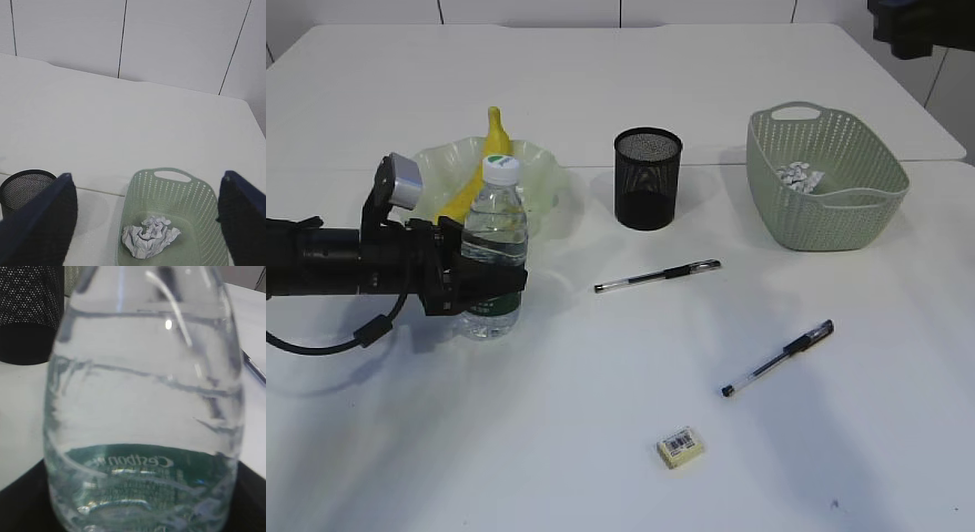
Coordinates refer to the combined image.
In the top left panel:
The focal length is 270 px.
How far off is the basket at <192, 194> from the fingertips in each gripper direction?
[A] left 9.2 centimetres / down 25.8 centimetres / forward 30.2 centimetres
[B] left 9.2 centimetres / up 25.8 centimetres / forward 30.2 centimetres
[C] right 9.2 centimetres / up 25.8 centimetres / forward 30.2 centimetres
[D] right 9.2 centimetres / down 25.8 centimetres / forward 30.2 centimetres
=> D
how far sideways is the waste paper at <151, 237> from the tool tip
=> Right 1.2 centimetres.
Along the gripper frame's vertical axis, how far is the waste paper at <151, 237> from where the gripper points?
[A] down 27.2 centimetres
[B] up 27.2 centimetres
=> A
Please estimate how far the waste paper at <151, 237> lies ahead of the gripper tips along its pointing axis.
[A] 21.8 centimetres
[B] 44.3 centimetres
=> A
